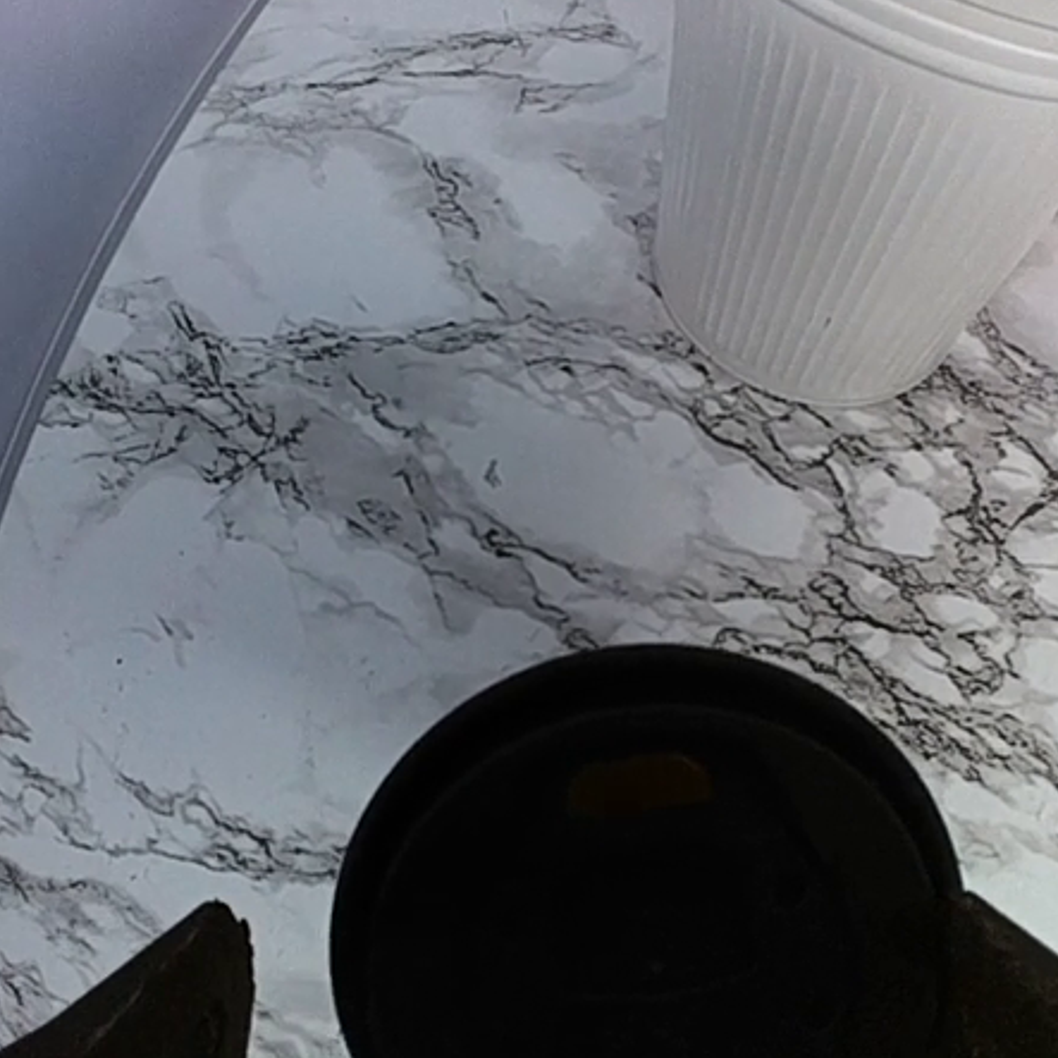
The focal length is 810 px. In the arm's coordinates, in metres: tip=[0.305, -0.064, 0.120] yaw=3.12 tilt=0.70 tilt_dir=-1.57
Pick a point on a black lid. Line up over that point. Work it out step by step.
Black lid: pixel (653, 865)
Where the gripper would land: (588, 953)
Gap right in the picture ≈ 0.009 m
Gap up in the picture ≈ 0.012 m
Picture right, in the arm's axes = (cos(yaw), sin(yaw)) = (cos(3.12), sin(3.12)) = (-1.000, 0.022)
Picture up, in the arm's axes = (-sin(yaw), cos(yaw)) = (-0.022, -1.000)
Move = gap right × picture right + gap up × picture up = 0.009 × (-1.000, 0.022) + 0.012 × (-0.022, -1.000) = (-0.009, -0.012) m
Goal = tip + move = (0.305, -0.064) + (-0.009, -0.012) = (0.296, -0.076) m
Length of the move = √((-0.009)² + (-0.012)²) = 0.015 m
Lined up before the move (within 0.02 m)? 0.015 < 0.02, so yes
